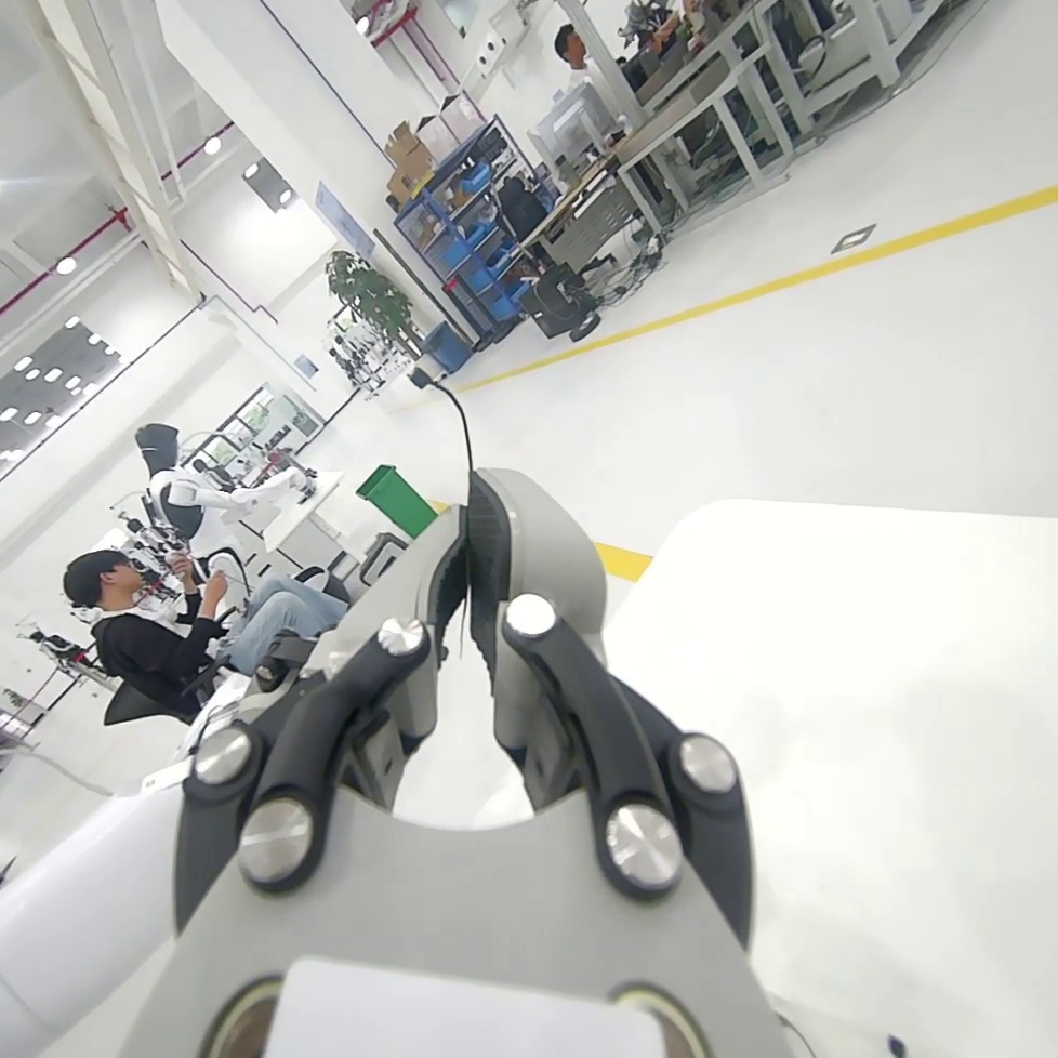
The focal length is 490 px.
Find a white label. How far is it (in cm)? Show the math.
Position in the image: (358, 1035)
Endpoints: (270, 1033), (660, 1033)
Size in pixels = 660 − 270 = 390 px
Real size ≈ 3.5 cm
Distance from the camera = focal length × real size ÷ size in pixels = 490 × 3.5 ÷ 390 = 4.4 cm
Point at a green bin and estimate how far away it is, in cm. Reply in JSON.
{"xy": [386, 491], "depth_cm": 259.3}
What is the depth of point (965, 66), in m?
2.22
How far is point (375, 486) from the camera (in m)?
2.56
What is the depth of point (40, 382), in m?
5.60
